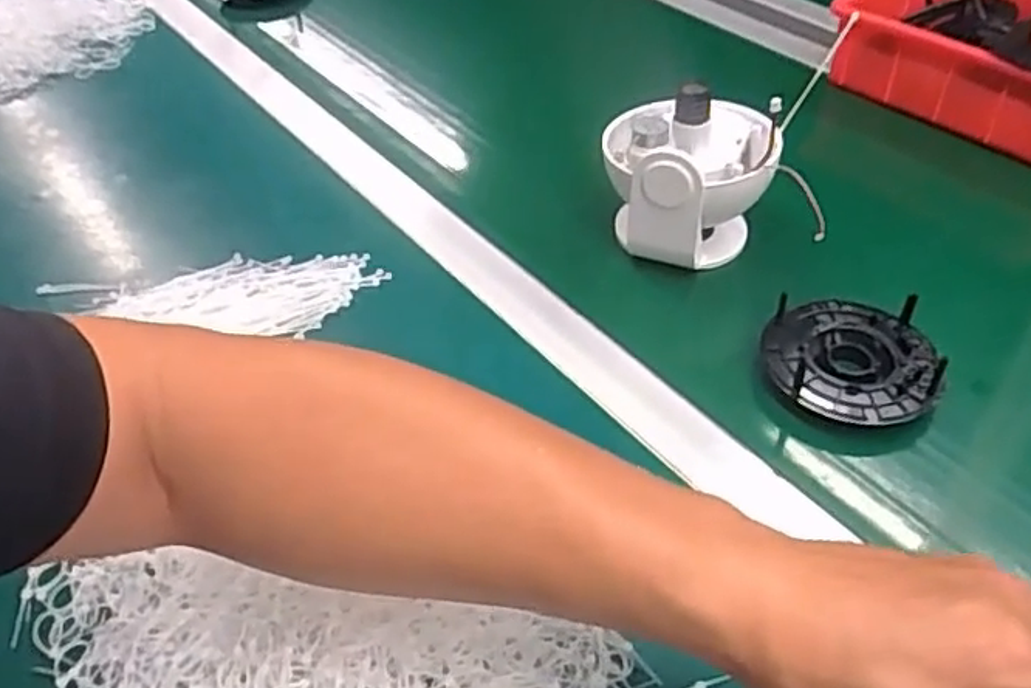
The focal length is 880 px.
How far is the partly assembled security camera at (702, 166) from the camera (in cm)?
61.4
